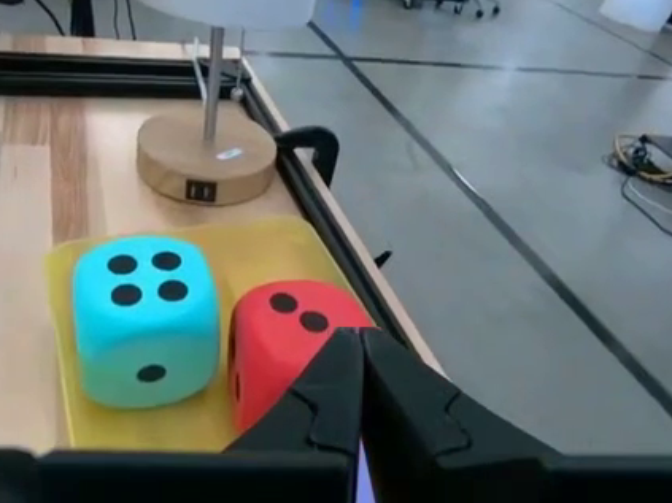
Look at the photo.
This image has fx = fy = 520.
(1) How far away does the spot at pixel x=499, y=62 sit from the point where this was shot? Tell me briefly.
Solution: Maybe 386 cm.
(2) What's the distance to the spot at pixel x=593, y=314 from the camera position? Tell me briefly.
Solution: Depth: 190 cm.
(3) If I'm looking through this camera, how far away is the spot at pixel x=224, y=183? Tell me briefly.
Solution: 48 cm, roughly.
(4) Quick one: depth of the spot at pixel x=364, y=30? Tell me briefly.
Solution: Roughly 376 cm.
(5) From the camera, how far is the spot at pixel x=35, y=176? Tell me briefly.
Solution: The depth is 47 cm.
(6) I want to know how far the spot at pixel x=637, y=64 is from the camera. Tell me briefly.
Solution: I'd estimate 455 cm.
